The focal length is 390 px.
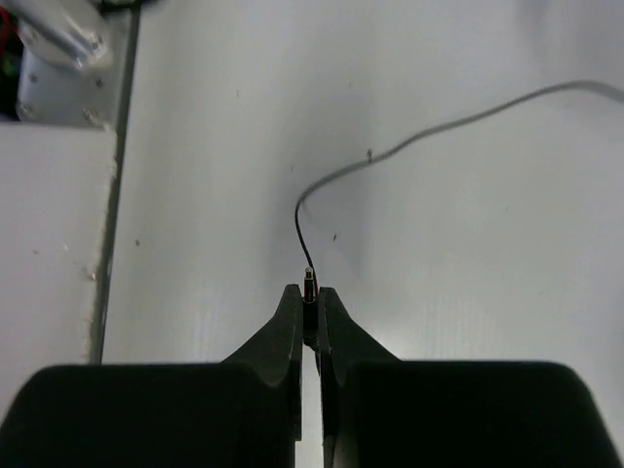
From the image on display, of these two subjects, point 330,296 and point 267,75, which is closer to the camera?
point 330,296

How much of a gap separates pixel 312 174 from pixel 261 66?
0.102m

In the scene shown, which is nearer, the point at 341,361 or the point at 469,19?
the point at 341,361

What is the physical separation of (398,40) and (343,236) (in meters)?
0.170

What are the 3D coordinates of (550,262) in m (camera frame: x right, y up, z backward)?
(0.184, -0.019, -0.303)

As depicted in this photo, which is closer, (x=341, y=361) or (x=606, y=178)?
(x=341, y=361)

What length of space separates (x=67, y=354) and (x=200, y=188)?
17.9cm

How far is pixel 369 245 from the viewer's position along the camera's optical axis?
0.312 m

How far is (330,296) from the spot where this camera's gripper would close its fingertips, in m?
0.024

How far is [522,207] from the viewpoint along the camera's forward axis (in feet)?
1.004

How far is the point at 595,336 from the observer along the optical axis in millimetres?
298

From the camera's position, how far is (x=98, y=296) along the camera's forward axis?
323mm

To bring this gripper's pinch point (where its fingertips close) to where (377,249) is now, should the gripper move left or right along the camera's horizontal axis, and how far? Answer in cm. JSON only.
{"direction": "right", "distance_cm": 5.0}

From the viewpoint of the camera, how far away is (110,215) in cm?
32.7

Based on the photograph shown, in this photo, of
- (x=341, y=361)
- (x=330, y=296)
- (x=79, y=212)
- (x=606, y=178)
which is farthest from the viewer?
(x=79, y=212)

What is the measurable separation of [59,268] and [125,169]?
0.101 m

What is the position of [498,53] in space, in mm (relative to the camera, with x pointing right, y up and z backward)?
(148, 153, -312)

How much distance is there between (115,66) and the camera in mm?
324

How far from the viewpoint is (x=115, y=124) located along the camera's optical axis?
1.065 feet

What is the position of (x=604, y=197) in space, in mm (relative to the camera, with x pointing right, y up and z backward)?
(228, 33, -302)

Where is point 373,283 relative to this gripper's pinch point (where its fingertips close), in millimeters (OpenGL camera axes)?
(47, -14, -162)

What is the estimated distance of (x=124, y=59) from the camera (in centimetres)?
32.7

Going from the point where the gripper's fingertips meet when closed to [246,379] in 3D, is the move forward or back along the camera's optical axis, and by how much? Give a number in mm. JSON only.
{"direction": "back", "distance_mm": 114}

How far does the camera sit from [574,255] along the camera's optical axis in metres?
0.302

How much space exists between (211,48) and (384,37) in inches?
5.83

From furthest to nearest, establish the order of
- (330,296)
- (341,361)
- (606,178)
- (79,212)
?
(79,212) → (606,178) → (330,296) → (341,361)

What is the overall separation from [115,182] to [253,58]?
0.160 metres
